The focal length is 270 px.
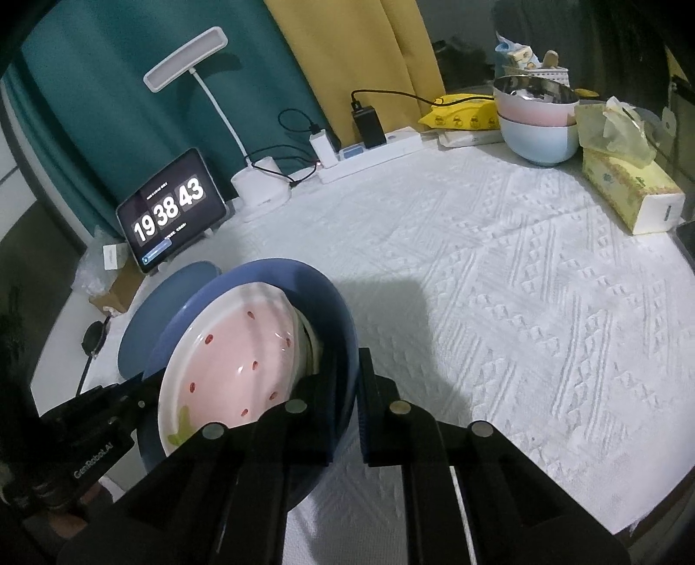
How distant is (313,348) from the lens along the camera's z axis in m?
0.122

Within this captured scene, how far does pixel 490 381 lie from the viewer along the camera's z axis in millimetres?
141

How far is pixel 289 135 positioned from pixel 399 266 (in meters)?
0.363

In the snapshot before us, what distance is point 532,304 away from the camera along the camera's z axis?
0.158m

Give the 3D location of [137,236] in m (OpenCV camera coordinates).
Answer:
(-0.439, -0.097, 0.436)

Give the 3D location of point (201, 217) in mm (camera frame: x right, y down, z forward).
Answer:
(-278, -124, 457)

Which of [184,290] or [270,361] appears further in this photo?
[184,290]

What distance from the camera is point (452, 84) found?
509 mm

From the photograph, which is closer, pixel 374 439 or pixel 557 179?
pixel 374 439

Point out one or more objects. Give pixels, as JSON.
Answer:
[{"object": "lamp", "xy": [187, 59]}]

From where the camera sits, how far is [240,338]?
0.549ft

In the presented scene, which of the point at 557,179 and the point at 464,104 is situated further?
the point at 464,104

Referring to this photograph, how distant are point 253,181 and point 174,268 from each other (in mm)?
225

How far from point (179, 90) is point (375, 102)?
367 mm

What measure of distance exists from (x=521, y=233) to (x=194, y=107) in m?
0.544

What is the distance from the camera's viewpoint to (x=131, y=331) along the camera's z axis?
288 millimetres

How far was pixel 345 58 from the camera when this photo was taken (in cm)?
31.3

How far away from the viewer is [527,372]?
132 millimetres
